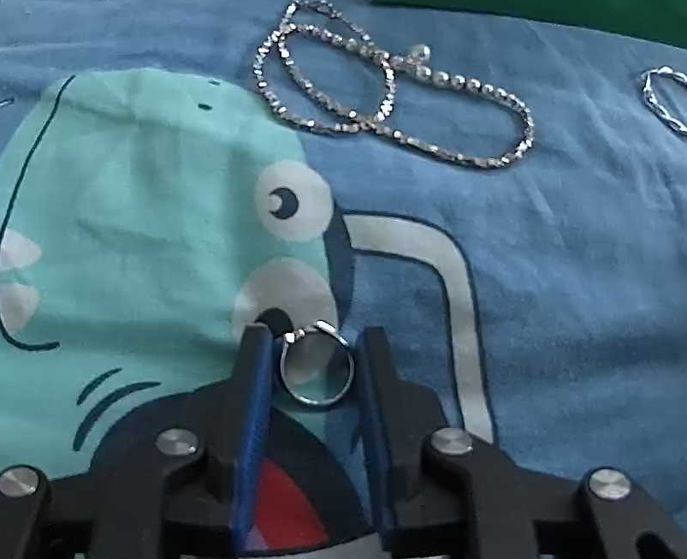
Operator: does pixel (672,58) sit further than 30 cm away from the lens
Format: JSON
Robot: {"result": false}
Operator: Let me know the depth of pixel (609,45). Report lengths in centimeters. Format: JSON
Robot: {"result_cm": 19.9}
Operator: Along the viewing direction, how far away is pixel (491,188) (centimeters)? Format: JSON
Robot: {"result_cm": 15.0}
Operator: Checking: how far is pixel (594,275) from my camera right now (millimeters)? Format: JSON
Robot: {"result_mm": 140}
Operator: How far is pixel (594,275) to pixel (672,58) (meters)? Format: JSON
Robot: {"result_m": 0.151}
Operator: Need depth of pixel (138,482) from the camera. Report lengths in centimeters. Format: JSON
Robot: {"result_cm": 6.9}
